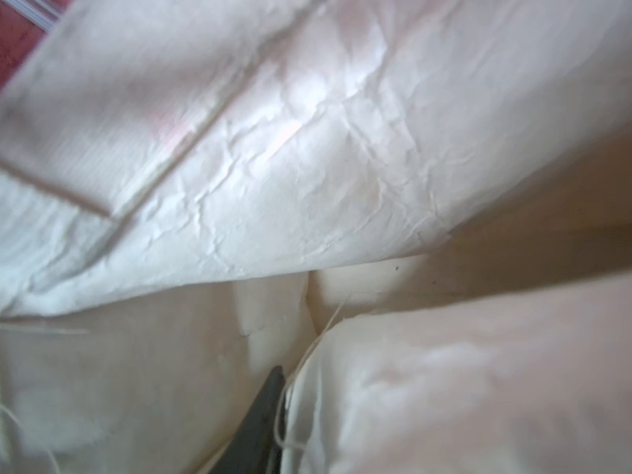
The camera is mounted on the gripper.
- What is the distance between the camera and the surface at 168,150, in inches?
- 2.4 inches
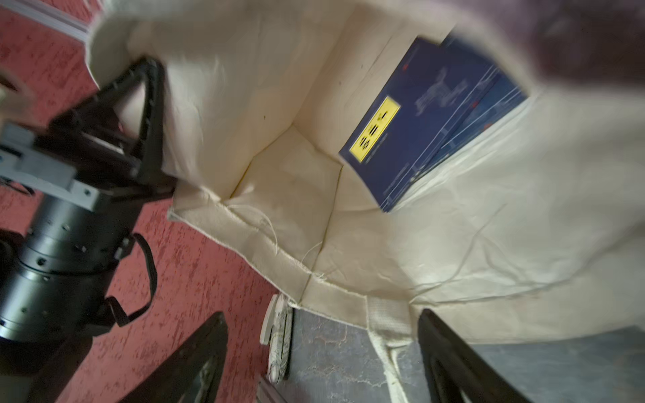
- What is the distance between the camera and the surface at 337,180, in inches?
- 14.6 inches
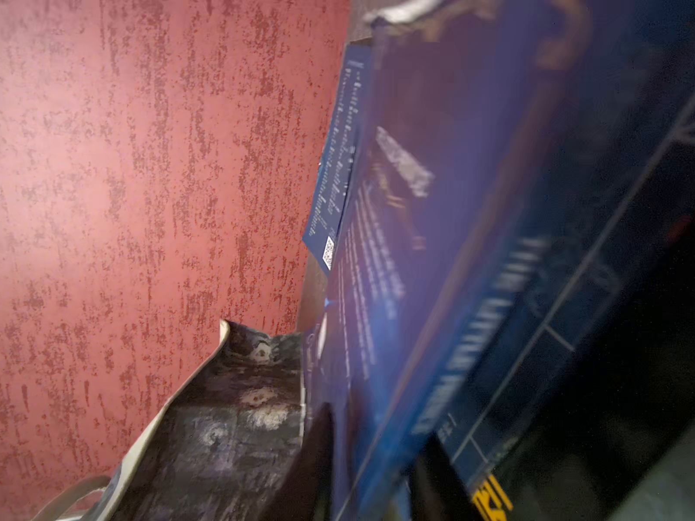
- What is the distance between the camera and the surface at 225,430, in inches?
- 10.7 inches
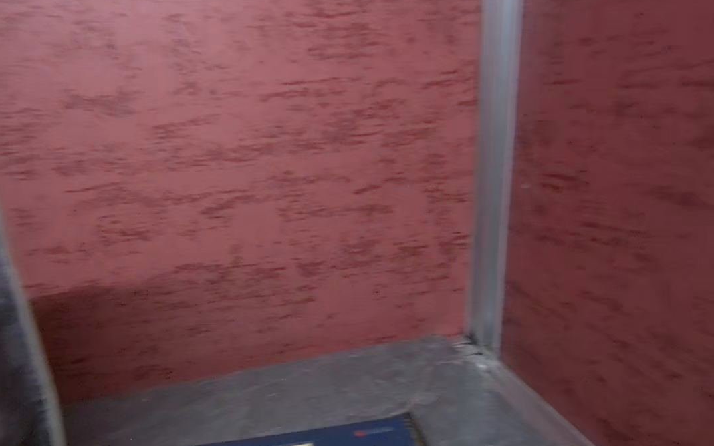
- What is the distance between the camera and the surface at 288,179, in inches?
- 21.9 inches
